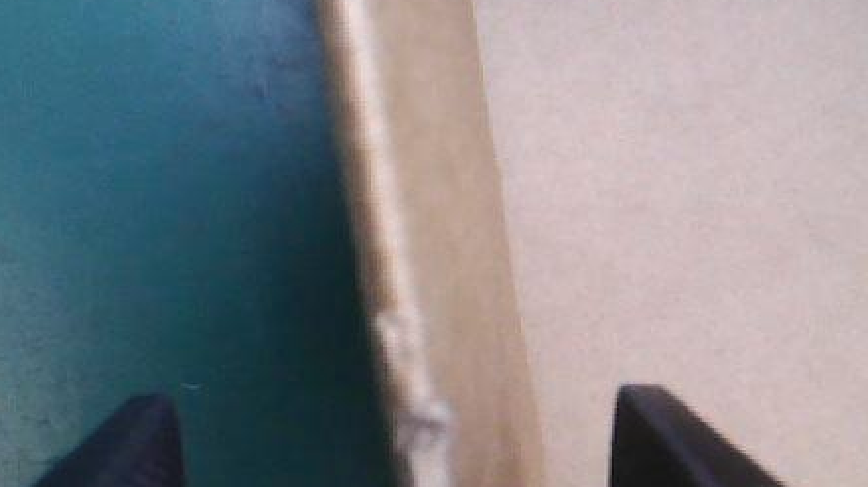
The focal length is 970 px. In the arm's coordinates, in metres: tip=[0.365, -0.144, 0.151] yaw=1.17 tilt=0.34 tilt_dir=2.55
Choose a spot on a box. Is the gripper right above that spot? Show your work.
Box: at (681, 81)
Going straight down, the gripper lands at: (376, 361)
Error right in the image ~ 0.057 m
Error up in the image ~ 0.051 m
Image right, in the arm's axes = (cos(yaw), sin(yaw)) = (cos(1.17), sin(1.17)) = (0.390, 0.921)
Image up, in the arm's axes = (-sin(yaw), cos(yaw)) = (-0.921, 0.390)
Move = error right * image right + error up * image up = 0.057 * (0.390, 0.921) + 0.051 * (-0.921, 0.390) = (-0.025, 0.072) m
Target = tip + move = (0.365, -0.144) + (-0.025, 0.072) = (0.340, -0.072) m
Distance to move = sqrt((-0.025)**2 + 0.072**2) = 0.076 m
Lined up (within 0.02 m)? 0.076 >= 0.02, so no
